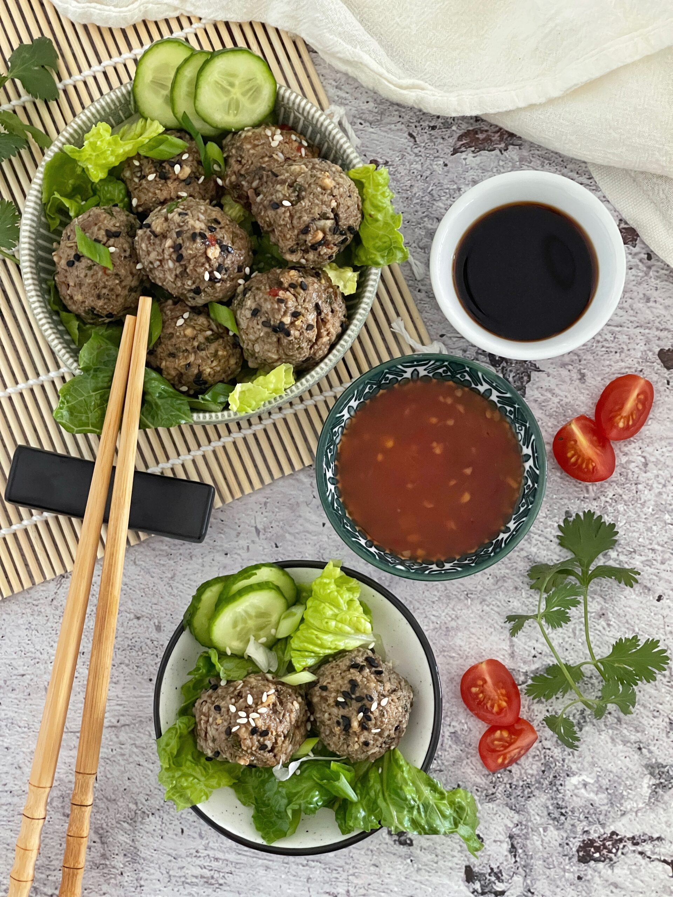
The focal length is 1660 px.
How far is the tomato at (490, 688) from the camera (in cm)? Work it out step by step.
Endpoints: (490, 659), (490, 725)
Real span: about 2.5 cm
Span in the image = 725 - 659 = 66 px
Distance = focal length * real span / span in the image = 1660 * 2.5 / 66 = 62.9 cm
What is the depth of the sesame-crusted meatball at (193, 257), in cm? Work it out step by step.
Endpoints: (151, 212), (243, 281)
Real span: about 4.2 cm
Span in the image = sqrt((243 - 151)^2 + (281 - 212)^2) = 115 px
Distance = focal length * real span / span in the image = 1660 * 4.2 / 115 = 60.6 cm
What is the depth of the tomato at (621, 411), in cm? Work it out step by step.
Endpoints: (624, 375), (624, 439)
Real span: about 2.5 cm
Span in the image = 439 - 375 = 64 px
Distance = focal length * real span / span in the image = 1660 * 2.5 / 64 = 64.8 cm
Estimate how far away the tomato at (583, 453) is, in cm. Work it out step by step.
Endpoints: (563, 425), (605, 479)
Real span: about 2.5 cm
Span in the image = sqrt((605 - 563)^2 + (479 - 425)^2) = 68 px
Distance = focal length * real span / span in the image = 1660 * 2.5 / 68 = 61.0 cm
